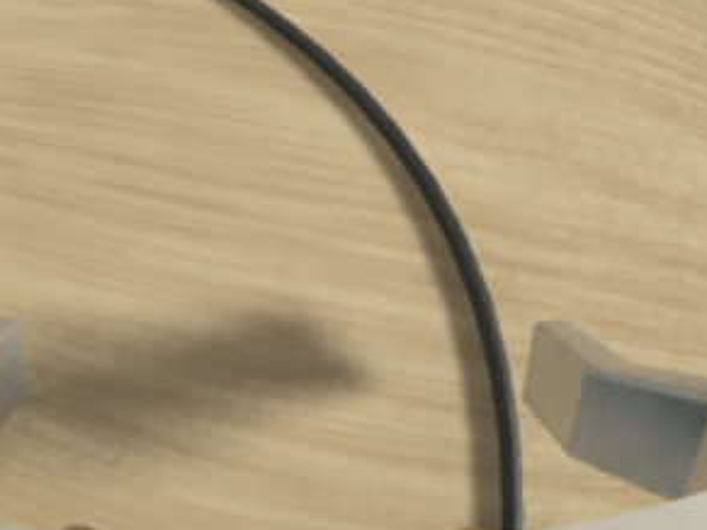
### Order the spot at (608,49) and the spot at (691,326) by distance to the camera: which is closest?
The spot at (691,326)

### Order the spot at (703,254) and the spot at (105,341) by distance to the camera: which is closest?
The spot at (105,341)

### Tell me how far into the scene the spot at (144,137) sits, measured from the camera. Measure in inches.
About 6.1 inches

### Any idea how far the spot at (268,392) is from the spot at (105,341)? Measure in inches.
About 1.7 inches

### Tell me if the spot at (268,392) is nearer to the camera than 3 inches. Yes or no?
No

